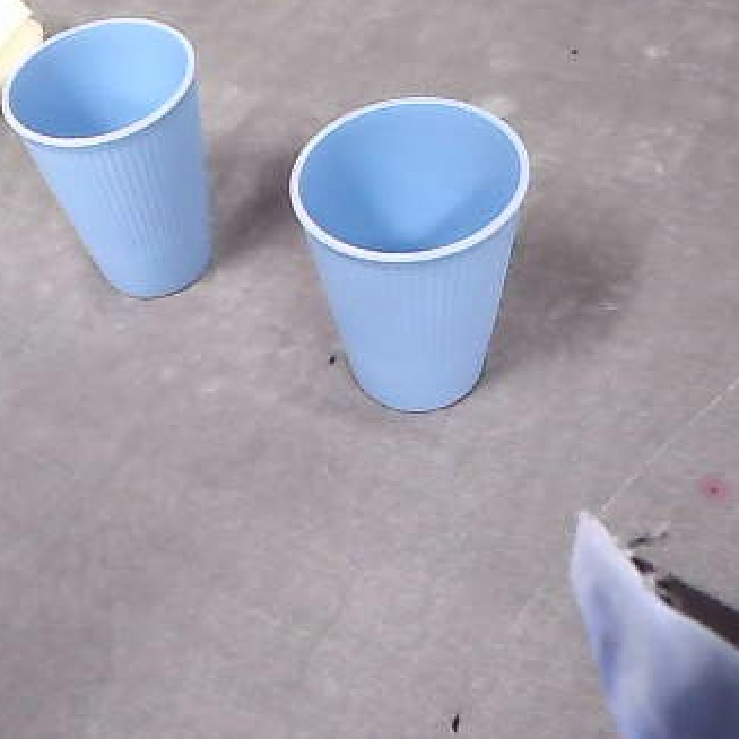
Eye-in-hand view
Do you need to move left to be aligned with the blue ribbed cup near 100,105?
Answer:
Yes
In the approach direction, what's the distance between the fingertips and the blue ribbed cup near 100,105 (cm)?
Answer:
~36.1 cm
